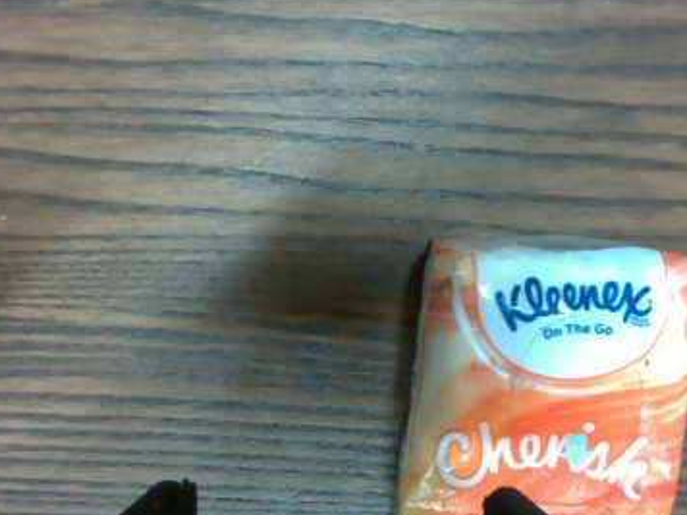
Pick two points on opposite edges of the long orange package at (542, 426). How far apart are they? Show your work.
Real span ≈ 5.3 cm
Endpoints: (412, 410), (682, 443)
Span in pixels = √((682 − 412)² + (443 − 410)²) = 272 px
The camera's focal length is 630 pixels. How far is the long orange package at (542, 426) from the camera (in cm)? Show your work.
Depth = focal length × real span ÷ span in pixels = 630 × 5.3 ÷ 272 = 12.3 cm
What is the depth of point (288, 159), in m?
0.141
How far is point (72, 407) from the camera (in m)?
0.147
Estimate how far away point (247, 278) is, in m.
0.144
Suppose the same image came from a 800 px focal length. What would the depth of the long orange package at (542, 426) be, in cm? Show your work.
Depth = focal length × real span ÷ span in pixels = 800 × 5.3 ÷ 272 = 15.6 cm
